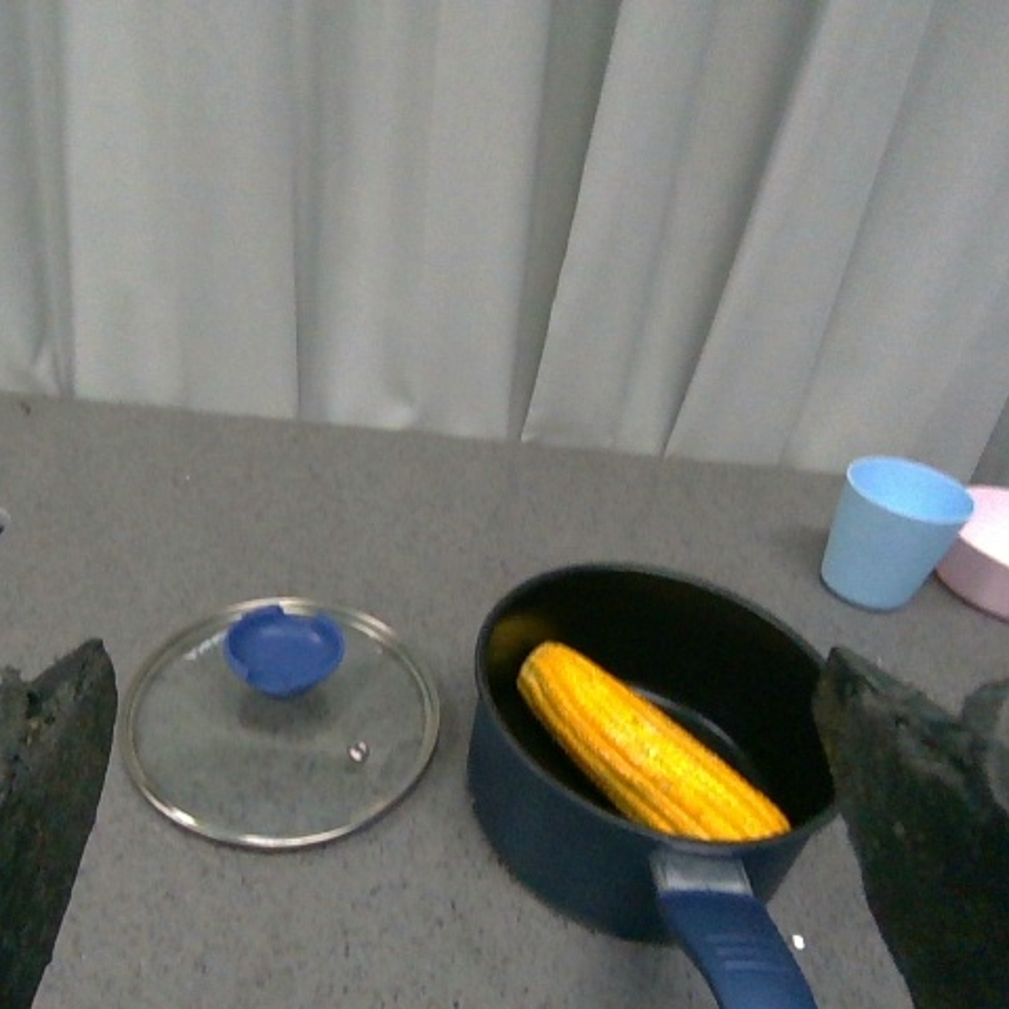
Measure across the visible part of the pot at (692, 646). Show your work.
Real size: about 17.9 cm
Opposite edges: (641, 941), (665, 570)
Size in pixels = sqrt((665 - 641)^2 + (941 - 570)^2) = 372 px
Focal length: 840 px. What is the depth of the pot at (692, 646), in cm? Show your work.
Distance from the camera = focal length * real size / size in pixels = 840 * 17.9 / 372 = 40.4 cm
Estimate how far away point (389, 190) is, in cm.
63.3
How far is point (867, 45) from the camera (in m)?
0.540
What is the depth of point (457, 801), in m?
0.416
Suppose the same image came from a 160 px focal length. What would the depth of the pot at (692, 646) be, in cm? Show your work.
Distance from the camera = focal length * real size / size in pixels = 160 * 17.9 / 372 = 7.7 cm
